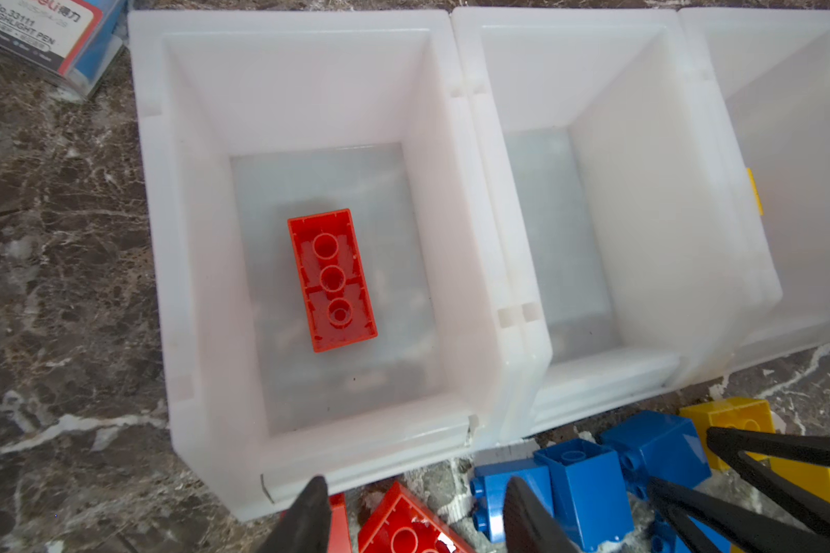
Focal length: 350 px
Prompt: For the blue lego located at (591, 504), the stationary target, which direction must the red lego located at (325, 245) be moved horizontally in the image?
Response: right

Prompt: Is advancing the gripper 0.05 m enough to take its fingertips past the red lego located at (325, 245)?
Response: no

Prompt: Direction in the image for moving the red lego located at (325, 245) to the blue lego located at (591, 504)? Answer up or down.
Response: down

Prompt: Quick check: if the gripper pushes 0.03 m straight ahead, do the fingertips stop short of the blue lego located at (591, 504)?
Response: yes

